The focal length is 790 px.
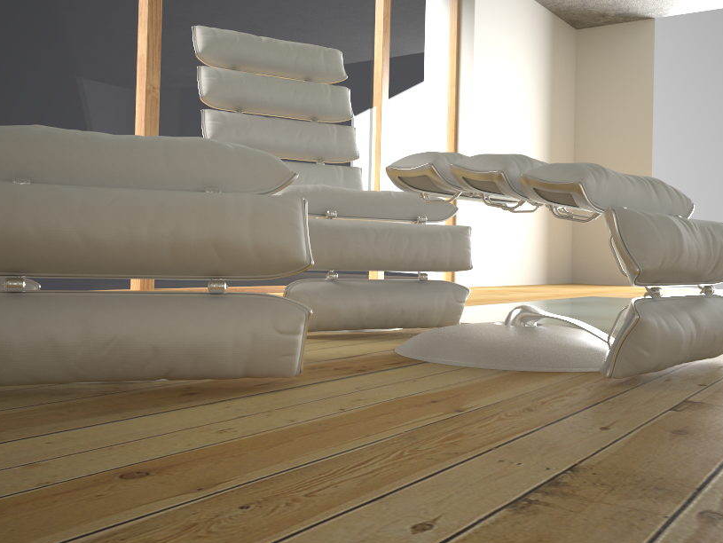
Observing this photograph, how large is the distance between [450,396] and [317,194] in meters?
0.96

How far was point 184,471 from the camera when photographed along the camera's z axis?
75 centimetres

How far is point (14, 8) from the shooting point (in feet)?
9.95

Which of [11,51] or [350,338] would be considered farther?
[11,51]

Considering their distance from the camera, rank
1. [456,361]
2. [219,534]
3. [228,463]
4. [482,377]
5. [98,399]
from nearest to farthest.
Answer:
[219,534] → [228,463] → [98,399] → [482,377] → [456,361]

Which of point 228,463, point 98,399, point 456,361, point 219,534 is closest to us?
point 219,534

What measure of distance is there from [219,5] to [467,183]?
2.78 metres

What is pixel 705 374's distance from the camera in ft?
4.86

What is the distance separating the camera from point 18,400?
1083 millimetres

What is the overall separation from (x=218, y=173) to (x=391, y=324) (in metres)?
0.92

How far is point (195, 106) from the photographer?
3.80 metres

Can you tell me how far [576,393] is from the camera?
124 cm

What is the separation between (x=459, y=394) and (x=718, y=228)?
718 millimetres

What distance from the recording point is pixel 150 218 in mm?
1130

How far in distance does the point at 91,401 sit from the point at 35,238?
0.77ft

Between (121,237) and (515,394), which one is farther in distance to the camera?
(515,394)

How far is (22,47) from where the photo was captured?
10.1 ft

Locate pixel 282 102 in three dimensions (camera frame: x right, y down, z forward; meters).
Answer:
(-0.27, -0.57, 2.65)

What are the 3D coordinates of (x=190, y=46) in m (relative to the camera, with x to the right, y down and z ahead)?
(-0.82, -1.08, 3.76)

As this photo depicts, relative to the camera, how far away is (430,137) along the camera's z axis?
18.4ft

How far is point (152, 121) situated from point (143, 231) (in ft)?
8.53

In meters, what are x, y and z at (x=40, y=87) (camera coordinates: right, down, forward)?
(-1.28, -0.73, 3.13)

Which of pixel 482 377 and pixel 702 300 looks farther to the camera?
pixel 702 300
